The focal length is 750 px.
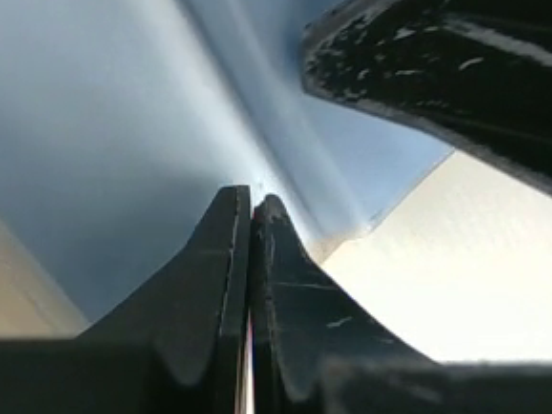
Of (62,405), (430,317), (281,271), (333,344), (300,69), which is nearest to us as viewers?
(62,405)

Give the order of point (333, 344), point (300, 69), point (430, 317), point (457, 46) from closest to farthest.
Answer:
point (333, 344), point (457, 46), point (300, 69), point (430, 317)

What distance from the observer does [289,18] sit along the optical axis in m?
0.15

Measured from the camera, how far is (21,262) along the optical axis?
147mm

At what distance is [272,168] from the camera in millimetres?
164

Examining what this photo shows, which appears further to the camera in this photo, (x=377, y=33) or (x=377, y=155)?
(x=377, y=155)

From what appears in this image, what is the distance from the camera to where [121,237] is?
0.15 metres

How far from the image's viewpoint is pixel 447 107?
13.6 cm

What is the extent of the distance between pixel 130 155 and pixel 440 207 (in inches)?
3.34

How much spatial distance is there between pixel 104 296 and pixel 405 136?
80 mm

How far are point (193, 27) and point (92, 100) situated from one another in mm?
25

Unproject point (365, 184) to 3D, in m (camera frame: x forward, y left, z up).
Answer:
(0.180, -0.021, 0.006)

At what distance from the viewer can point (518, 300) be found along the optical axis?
0.22 m

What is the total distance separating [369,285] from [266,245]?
8.0 centimetres

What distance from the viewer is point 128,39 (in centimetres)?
14.1

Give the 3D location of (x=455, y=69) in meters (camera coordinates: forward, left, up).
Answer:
(0.130, -0.031, 0.024)

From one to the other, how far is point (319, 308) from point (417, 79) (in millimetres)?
60

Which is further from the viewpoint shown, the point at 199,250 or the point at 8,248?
the point at 8,248

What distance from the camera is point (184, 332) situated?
8.2cm

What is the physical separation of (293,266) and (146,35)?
6.2cm

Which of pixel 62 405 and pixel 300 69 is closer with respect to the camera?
pixel 62 405

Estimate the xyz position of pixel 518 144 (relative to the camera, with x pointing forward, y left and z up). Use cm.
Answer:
(13.0, -4.2, 1.1)

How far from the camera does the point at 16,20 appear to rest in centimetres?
13.2
